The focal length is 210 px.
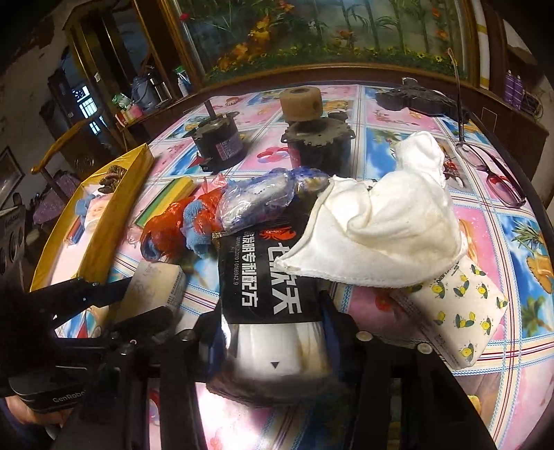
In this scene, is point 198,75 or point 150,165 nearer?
point 150,165

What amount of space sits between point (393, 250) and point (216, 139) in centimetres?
22.4

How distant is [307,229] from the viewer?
114 mm

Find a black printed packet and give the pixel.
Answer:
(266, 277)

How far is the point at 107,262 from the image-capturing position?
202 millimetres

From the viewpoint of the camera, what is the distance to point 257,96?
1.636 feet

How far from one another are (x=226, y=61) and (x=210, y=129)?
53.25 inches

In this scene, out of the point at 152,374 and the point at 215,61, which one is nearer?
the point at 152,374

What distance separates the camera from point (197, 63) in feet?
3.497

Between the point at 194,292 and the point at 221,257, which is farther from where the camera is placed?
the point at 194,292

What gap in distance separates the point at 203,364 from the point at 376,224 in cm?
9.7

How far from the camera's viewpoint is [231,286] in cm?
10.7

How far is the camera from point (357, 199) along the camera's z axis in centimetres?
11.6

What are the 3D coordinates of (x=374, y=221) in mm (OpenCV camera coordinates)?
(51, -9, 98)

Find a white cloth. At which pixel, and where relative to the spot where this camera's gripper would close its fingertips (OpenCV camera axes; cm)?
(377, 225), offset (4.8, -4.3, -3.7)

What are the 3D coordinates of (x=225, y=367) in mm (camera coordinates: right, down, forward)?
(-21, 56, 79)

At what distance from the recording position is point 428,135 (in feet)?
0.332

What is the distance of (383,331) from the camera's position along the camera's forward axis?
0.108 meters

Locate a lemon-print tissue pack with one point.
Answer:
(460, 312)
